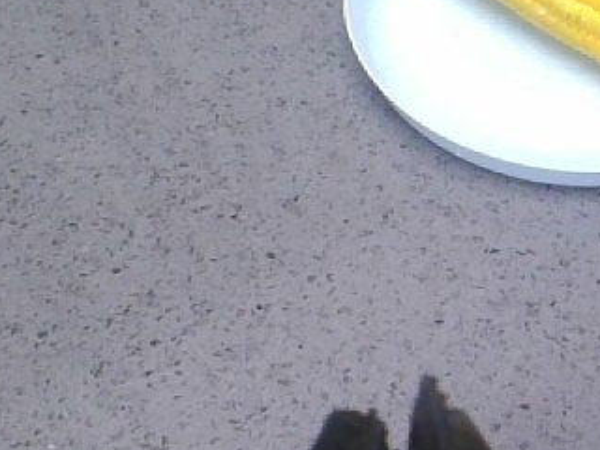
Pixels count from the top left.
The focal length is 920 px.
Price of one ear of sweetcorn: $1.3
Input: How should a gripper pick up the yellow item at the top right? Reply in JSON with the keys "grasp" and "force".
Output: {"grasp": "close the fingers across its narrow width, near the middle of its length", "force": "gentle"}
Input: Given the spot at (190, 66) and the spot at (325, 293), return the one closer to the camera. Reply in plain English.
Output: When the spot at (190, 66) and the spot at (325, 293) are compared by distance to the camera, the closer is the spot at (325, 293).
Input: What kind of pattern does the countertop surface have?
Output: Small dark speckles
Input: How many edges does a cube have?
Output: 12 edges
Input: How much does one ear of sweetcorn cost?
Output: $1.3
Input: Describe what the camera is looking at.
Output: The camera looks down at a mostly empty grey surface. A white round-edged dish is partly in view at the top right with something yellow on it, and the dark tips of a gripper show at the bottom.
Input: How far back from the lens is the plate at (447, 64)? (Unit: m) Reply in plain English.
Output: The plate at (447, 64) is at a depth of 0.36 m.
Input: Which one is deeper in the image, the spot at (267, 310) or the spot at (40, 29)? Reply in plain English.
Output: Between the spot at (40, 29) and the spot at (267, 310), the object deeper in the scene is the spot at (40, 29).
